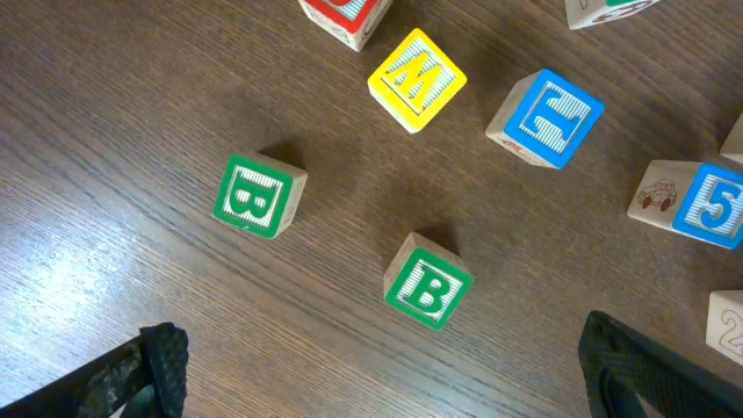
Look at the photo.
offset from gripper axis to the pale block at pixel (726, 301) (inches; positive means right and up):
+7, -2
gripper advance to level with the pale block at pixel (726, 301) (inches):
3
